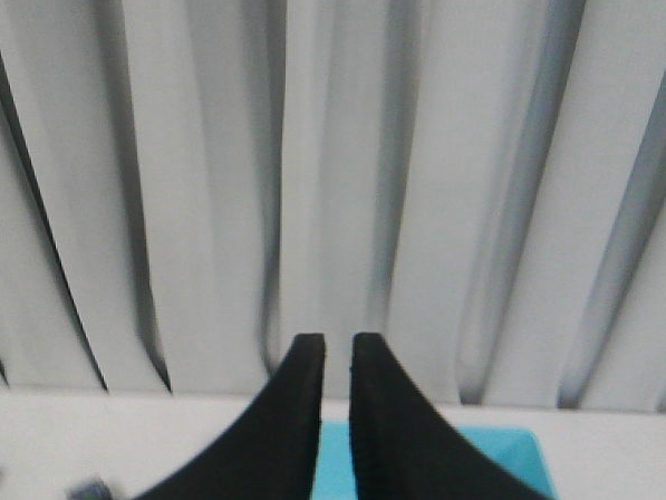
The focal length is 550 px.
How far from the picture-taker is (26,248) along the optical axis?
0.543 metres

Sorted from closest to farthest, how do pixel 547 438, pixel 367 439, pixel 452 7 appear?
1. pixel 367 439
2. pixel 452 7
3. pixel 547 438

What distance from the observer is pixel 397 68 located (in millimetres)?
465

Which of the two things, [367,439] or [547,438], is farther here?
[547,438]

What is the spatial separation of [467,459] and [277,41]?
0.445 meters

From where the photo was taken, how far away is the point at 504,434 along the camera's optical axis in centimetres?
50.2

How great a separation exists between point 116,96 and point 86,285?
193mm

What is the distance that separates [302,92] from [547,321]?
33.8 centimetres

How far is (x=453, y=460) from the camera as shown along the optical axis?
7.0cm

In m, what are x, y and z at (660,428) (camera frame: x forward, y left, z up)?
(0.640, -0.378, -0.205)

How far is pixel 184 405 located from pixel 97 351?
0.119 meters

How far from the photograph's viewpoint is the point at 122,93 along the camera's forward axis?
0.484m

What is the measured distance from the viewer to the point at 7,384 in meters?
0.693

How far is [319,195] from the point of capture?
1.626 feet

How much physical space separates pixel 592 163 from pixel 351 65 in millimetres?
220

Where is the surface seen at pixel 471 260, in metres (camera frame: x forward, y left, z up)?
(0.525, -0.132, -0.010)

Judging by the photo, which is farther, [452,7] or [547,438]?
[547,438]

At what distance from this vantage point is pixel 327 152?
48.0 centimetres

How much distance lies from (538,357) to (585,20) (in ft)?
1.123

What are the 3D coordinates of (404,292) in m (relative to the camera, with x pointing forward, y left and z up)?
(0.556, -0.072, -0.043)

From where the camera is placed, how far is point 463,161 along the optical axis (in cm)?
47.2

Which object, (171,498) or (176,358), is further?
(176,358)

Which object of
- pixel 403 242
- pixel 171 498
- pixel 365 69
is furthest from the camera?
pixel 403 242
